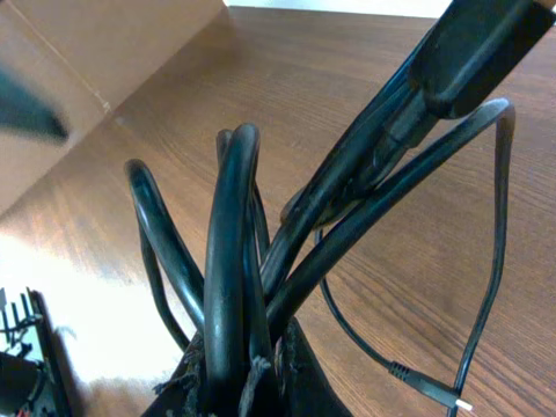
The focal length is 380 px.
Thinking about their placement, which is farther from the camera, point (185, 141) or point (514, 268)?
point (185, 141)

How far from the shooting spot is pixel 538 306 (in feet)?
1.031

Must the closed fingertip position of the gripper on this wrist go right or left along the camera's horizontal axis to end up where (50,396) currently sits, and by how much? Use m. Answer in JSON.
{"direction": "left", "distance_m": 0.268}

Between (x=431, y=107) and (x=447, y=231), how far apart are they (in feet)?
1.064

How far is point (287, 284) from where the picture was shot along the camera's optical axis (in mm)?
94

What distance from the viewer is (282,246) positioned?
3.84 inches

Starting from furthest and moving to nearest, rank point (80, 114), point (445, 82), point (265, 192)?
point (80, 114) → point (265, 192) → point (445, 82)

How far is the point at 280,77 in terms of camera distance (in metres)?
0.672

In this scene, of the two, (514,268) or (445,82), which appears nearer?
(445,82)

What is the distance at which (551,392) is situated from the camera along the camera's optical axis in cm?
28.1

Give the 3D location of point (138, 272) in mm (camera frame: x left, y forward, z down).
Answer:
(202, 531, 93)

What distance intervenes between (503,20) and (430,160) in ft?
0.125

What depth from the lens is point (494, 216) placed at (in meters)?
0.370

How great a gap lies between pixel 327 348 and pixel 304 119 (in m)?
0.342

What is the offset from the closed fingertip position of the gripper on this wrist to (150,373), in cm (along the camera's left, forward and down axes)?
(14.2, 33.2, 15.7)

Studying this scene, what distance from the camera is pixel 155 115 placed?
0.798 metres

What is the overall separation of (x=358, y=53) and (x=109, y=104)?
2.011 feet

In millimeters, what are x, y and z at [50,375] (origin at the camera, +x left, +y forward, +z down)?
(291, 458, 214)

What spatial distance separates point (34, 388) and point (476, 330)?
484 mm

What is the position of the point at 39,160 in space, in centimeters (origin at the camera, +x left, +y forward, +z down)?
(56.7, 85.2, -11.4)

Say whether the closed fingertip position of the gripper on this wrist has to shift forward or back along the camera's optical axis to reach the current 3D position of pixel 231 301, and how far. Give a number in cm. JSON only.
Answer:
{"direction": "back", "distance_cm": 2.4}

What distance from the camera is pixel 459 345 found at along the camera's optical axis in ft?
1.048

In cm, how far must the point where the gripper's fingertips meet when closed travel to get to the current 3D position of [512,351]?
29.1

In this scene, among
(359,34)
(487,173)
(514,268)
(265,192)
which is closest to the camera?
(514,268)

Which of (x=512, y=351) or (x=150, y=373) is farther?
(x=150, y=373)

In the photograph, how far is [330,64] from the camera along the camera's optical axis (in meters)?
0.630

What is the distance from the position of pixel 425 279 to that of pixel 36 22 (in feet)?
2.851
